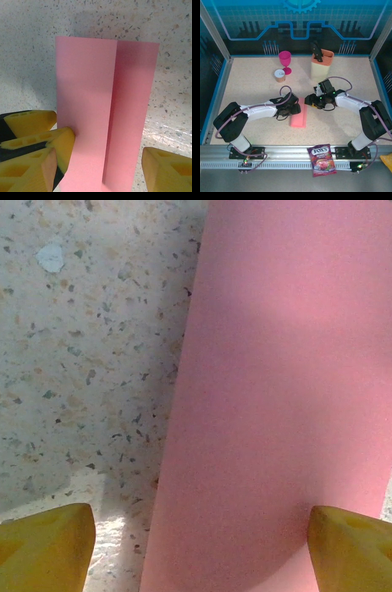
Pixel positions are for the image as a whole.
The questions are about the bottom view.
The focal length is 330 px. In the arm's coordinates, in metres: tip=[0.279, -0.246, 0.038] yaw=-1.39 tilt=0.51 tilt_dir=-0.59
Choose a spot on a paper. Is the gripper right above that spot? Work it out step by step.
Paper: at (297, 395)
Spot straight below the gripper: (199, 524)
Gap right in the picture ≈ 0.024 m
Gap up in the picture ≈ 0.036 m
Picture right, in the arm's axes = (cos(yaw), sin(yaw)) = (cos(-1.39), sin(-1.39)) = (0.180, -0.984)
Picture up, in the arm's axes = (-sin(yaw), cos(yaw)) = (0.984, 0.180)
Move = gap right × picture right + gap up × picture up = 0.024 × (0.180, -0.984) + 0.036 × (0.984, 0.180) = (0.040, -0.017) m
Target = tip + move = (0.279, -0.246) + (0.040, -0.017) = (0.319, -0.263) m
Distance to move = √(0.040² + (-0.017)²) = 0.043 m
Lined up (within 0.02 m)? 0.043 ≥ 0.02, so no
